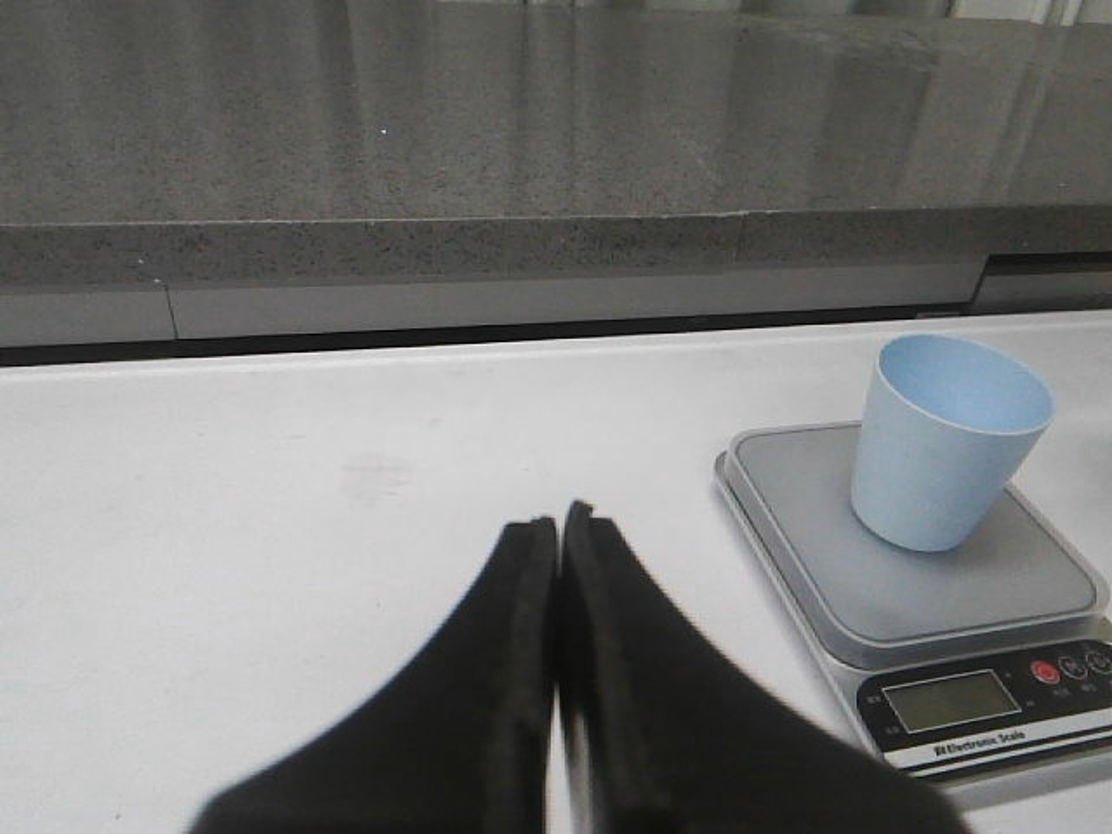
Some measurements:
At full length, the cup at <975, 391> measures close to 10 cm.
Measured point to point, the cup at <975, 391> and the scale at <963, 659> are 12 cm apart.
The camera is separated from the scale at <963, 659> by 38 cm.
